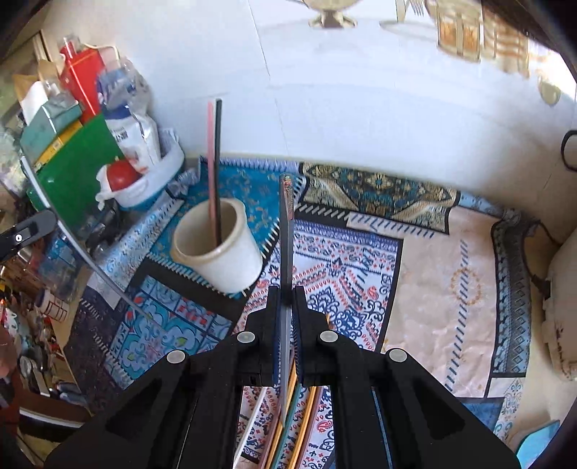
[request] Nearer to camera: the black chopstick located at (215,170), or the spot at pixel (348,208)?
[reply] the black chopstick located at (215,170)
[request] am i right that the spot at pixel (106,315) is further from camera than the spot at pixel (411,116)
[reply] yes
[request] Depth-wise, how much farther is the spot at pixel (269,217) than the cream cup located at (220,249)?
[reply] 136 mm
[request] What distance separates the spot at pixel (168,172) from the camera?
[reply] 377 mm
[request] the spot at pixel (384,175) or the spot at pixel (234,267) nearer to camera
[reply] the spot at pixel (234,267)
